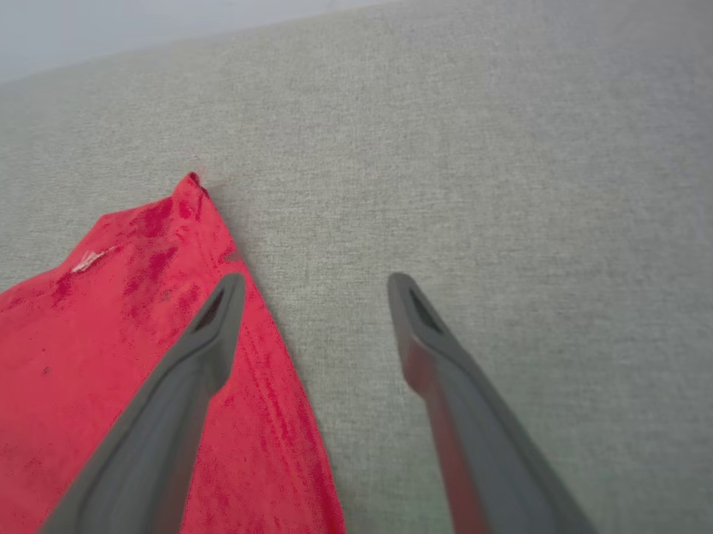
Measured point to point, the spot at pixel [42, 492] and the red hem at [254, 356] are eleven centimetres apart.
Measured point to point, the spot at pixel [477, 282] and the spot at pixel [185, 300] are thirteen centimetres apart.
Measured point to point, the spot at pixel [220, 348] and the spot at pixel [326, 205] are twelve centimetres apart.
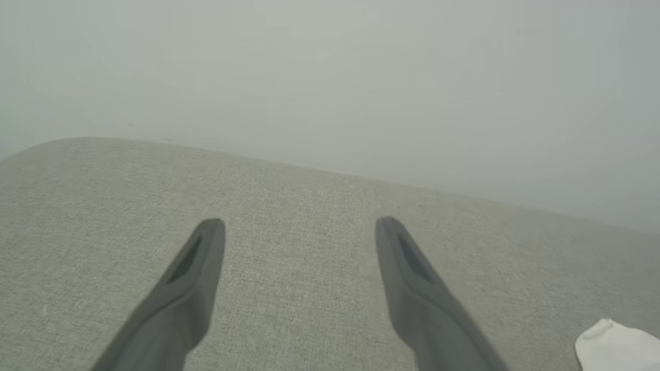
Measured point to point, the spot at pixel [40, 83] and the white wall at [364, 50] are fifty-two centimetres apart.
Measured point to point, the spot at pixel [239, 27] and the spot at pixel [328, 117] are eighteen centimetres apart.
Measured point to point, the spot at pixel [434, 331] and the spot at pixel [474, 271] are twenty-five centimetres apart.
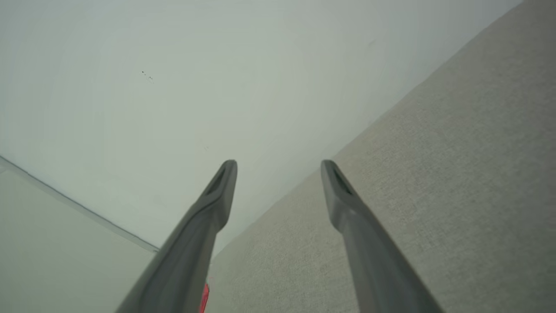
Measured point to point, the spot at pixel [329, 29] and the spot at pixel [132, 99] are sixty-three centimetres apart.
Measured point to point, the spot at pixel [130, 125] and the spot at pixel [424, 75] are ninety centimetres apart.
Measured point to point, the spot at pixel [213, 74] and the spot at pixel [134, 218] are eighty centimetres apart.
